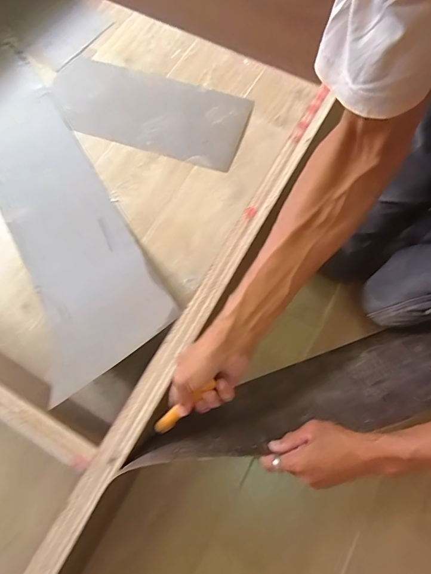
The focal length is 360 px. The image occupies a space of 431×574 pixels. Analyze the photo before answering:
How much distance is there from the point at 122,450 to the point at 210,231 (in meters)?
0.49

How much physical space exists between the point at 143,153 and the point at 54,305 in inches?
16.69

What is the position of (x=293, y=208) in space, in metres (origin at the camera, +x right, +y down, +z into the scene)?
(0.082, -0.083, 0.382)

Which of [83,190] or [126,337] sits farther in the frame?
[83,190]

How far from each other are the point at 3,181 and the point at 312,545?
999 millimetres

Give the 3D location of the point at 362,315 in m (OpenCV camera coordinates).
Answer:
(0.299, 0.059, 0.737)

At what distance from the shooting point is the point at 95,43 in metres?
1.00

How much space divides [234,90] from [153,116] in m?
0.23

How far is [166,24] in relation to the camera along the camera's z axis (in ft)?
3.38

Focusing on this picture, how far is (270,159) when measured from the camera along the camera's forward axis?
874 millimetres

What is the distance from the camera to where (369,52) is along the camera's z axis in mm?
269

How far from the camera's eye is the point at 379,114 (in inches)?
11.76

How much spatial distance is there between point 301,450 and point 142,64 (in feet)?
3.34

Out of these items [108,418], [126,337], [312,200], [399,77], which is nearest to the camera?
[399,77]

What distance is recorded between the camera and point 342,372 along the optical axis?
64.7 cm

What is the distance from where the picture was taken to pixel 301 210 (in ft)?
1.23

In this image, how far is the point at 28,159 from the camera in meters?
0.87

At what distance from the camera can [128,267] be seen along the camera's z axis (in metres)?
0.77

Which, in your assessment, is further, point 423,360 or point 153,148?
point 153,148

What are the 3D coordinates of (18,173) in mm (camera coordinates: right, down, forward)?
(-472, -271, 865)

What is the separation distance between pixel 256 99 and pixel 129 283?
1.924ft

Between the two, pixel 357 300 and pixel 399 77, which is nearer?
pixel 399 77

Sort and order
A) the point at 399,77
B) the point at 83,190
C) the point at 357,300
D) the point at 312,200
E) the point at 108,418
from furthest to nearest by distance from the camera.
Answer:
the point at 83,190, the point at 357,300, the point at 108,418, the point at 312,200, the point at 399,77
